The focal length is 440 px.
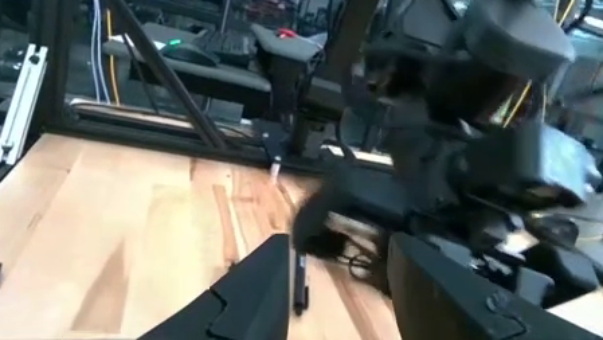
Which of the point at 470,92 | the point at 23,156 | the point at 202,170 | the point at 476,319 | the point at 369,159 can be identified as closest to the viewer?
the point at 476,319

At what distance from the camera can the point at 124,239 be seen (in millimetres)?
388

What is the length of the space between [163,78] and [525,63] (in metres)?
0.45

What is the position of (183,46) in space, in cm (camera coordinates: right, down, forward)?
(-24.7, -25.9, 91.7)

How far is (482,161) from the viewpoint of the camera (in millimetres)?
224

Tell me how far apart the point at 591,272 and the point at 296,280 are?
227 mm

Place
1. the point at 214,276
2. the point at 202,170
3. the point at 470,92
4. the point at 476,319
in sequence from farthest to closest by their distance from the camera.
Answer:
the point at 202,170, the point at 214,276, the point at 470,92, the point at 476,319

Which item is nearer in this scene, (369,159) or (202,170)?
(202,170)

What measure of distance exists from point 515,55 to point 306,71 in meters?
0.39

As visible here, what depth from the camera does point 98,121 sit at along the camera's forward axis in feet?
1.98

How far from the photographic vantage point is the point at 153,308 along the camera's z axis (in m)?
0.32

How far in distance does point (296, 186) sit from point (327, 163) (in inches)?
3.21

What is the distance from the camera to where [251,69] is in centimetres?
101.2

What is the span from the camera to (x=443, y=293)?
0.243 ft

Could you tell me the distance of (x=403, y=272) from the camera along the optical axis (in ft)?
0.30

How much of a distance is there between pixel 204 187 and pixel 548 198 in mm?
404

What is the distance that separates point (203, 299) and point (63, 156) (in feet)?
1.69

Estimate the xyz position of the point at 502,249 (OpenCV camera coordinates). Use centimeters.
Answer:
(11.5, 4.5, 24.7)

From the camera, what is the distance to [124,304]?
31.5 centimetres

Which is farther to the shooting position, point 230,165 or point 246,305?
point 230,165

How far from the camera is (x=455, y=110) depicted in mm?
278

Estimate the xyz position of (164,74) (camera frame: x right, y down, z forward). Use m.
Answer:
(-0.178, -0.124, 0.569)

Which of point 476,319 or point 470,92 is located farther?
point 470,92
